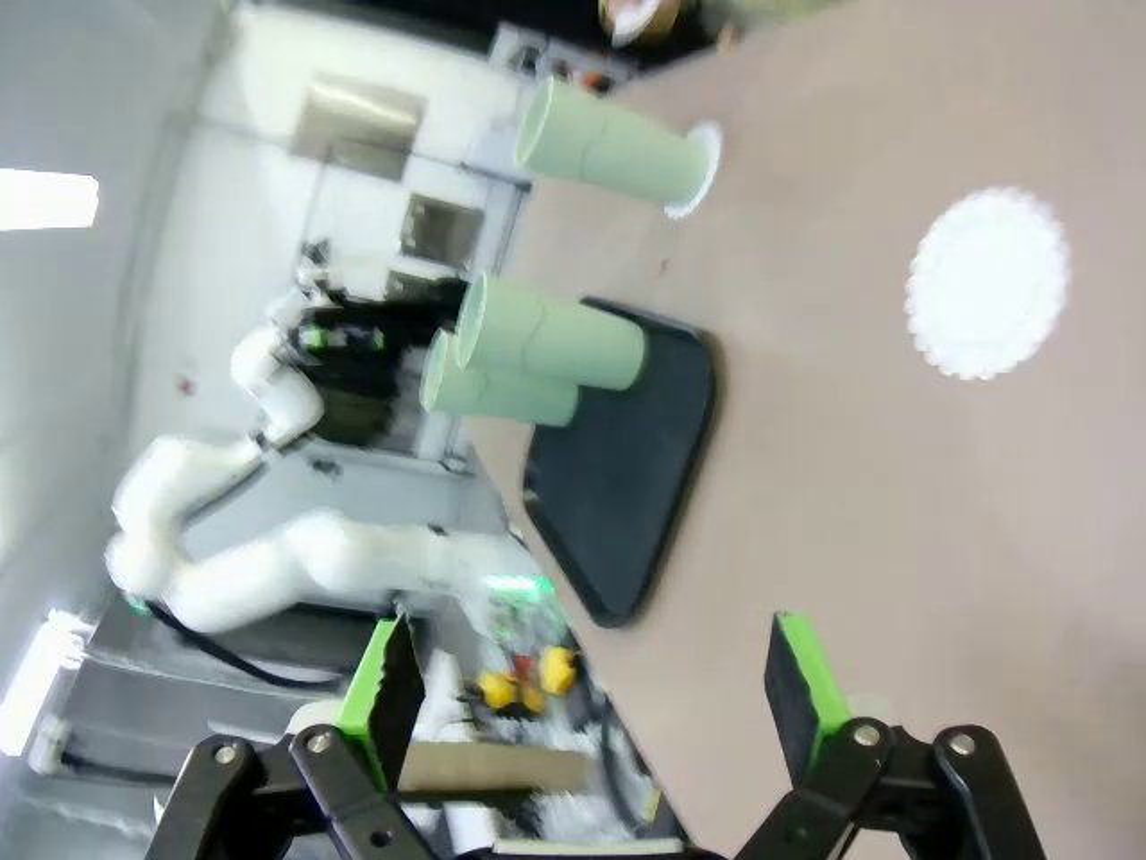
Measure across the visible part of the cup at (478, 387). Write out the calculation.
Physical size ≈ 17.2 cm
Edges: (425, 366), (566, 423)
Size in the image = √((566 - 425)² + (423 - 366)²) = 152 px
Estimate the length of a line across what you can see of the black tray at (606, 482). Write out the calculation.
Physical size ≈ 26.2 cm
Edges: (568, 579), (664, 320)
Size in the image = √((664 - 568)² + (579 - 320)²) = 276 px
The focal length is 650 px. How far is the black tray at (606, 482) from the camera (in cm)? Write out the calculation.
Distance from the camera = focal length × physical size / size in the image = 650 × 26.2 / 276 = 61.7 cm
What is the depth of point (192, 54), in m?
2.94
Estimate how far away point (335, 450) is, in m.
4.25
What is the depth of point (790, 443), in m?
0.39
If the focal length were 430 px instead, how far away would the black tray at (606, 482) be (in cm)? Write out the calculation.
Distance from the camera = focal length × physical size / size in the image = 430 × 26.2 / 276 = 40.8 cm
